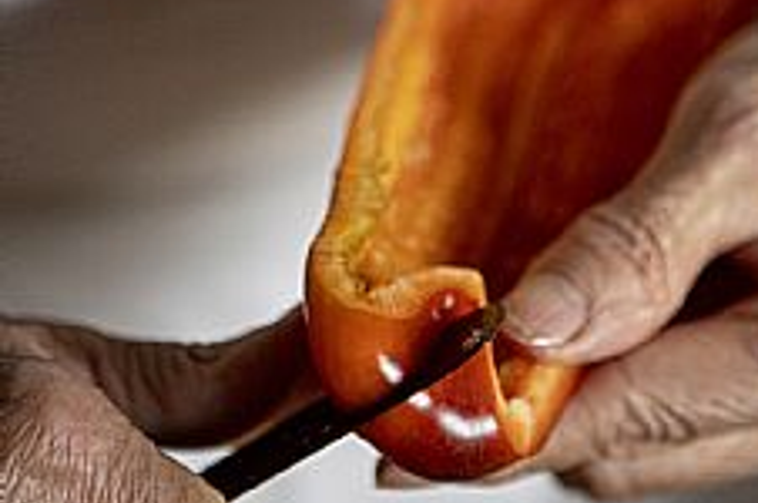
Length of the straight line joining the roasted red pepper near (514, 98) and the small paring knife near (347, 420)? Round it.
About 13 centimetres, straight-line.
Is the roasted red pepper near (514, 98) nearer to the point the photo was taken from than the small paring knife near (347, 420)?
No
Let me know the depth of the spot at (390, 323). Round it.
Depth: 61 centimetres.
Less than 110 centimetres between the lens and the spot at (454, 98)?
Yes
